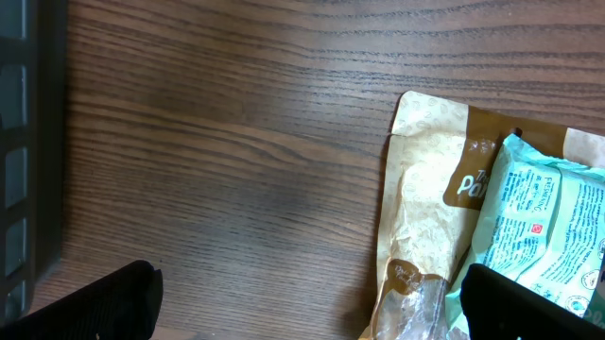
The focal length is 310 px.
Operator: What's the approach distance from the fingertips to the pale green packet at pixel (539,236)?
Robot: ~7.0cm
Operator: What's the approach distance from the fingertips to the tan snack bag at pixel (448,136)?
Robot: ~10.7cm
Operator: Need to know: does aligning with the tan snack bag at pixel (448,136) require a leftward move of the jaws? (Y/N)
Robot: N
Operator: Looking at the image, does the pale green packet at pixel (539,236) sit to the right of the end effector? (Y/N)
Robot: Y
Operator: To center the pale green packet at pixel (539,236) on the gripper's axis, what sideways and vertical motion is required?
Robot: right 13.6cm; down 3.9cm
